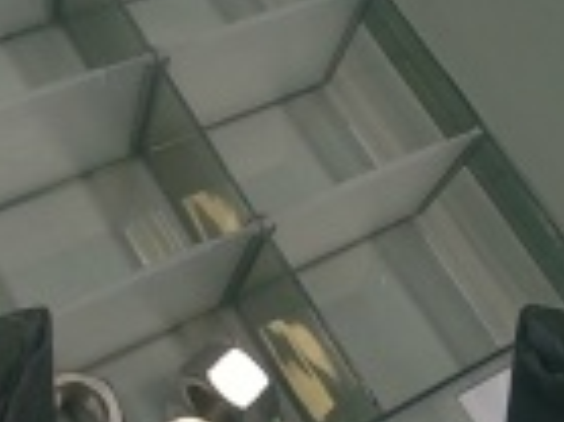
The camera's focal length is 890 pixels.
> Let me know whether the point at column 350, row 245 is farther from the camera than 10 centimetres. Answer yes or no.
Yes
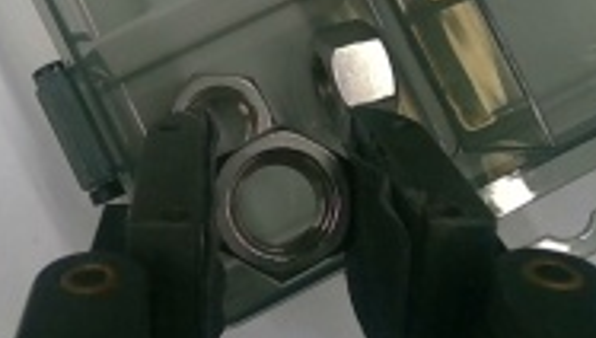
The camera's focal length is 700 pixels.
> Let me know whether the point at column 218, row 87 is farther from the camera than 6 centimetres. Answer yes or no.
Yes
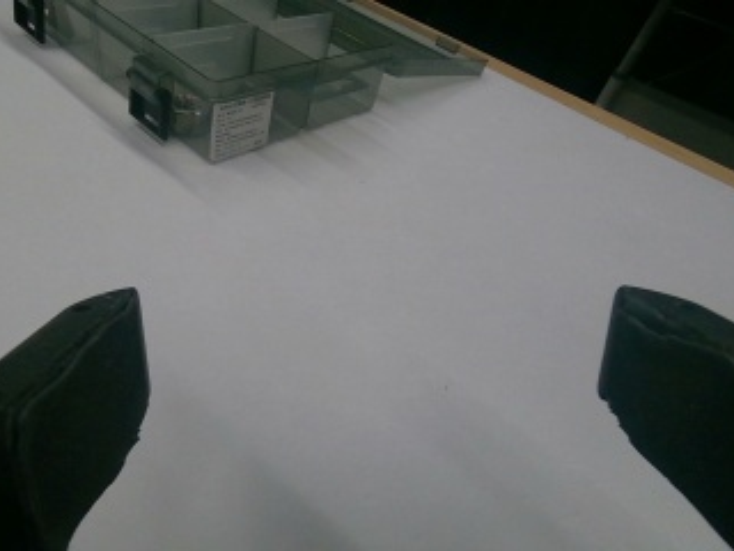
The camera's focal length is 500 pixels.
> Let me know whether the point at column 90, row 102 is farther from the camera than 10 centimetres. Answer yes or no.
Yes
